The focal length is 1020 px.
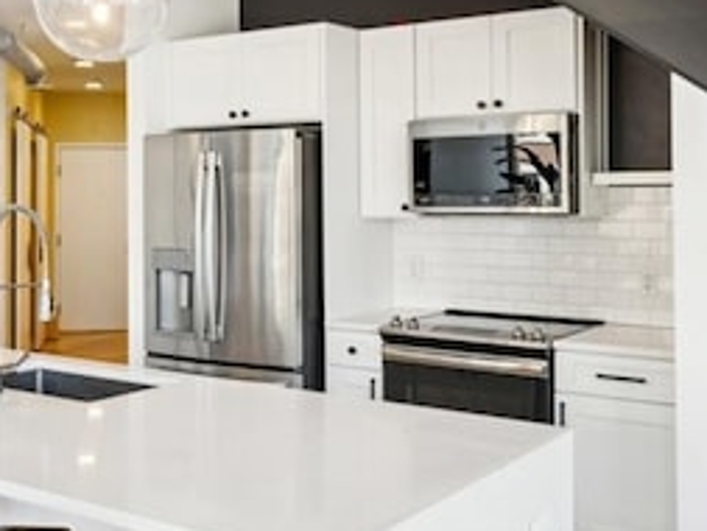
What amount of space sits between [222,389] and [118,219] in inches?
317

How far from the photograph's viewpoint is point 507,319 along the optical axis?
15.4 ft

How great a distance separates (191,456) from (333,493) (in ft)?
1.34

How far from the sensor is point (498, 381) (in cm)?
416

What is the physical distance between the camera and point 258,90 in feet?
15.5

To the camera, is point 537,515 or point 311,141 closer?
point 537,515

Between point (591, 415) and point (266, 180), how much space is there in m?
1.70

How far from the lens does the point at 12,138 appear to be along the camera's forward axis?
8.08m

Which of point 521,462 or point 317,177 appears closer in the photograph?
point 521,462

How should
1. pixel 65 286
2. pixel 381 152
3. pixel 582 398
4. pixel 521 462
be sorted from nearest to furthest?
1. pixel 521 462
2. pixel 582 398
3. pixel 381 152
4. pixel 65 286

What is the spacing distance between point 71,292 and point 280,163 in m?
6.66

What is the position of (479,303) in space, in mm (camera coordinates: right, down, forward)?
(586, 171, 4915)

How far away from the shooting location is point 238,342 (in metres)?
4.68

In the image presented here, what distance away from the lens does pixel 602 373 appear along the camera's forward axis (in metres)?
4.01

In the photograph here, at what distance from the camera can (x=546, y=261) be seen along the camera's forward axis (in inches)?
186

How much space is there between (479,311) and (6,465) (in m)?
3.03

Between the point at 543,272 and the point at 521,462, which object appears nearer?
the point at 521,462

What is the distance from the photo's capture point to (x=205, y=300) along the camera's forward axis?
4.73 m

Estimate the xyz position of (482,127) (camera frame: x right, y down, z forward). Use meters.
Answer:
(0.55, -0.61, 4.44)

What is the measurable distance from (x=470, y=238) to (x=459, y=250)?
0.27ft

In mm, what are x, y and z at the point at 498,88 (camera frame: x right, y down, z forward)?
(619, -771, 4413)

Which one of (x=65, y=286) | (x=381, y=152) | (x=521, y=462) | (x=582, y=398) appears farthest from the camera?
(x=65, y=286)

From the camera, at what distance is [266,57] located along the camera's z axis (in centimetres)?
470
